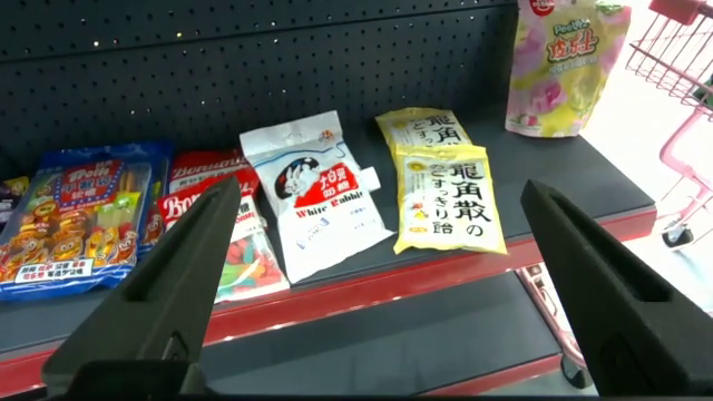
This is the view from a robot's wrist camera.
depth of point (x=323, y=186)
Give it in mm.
466

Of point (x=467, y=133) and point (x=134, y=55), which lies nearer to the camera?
point (x=134, y=55)

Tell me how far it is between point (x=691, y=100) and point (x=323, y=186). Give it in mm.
512

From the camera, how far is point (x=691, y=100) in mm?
493

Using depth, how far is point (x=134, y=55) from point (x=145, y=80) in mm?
35

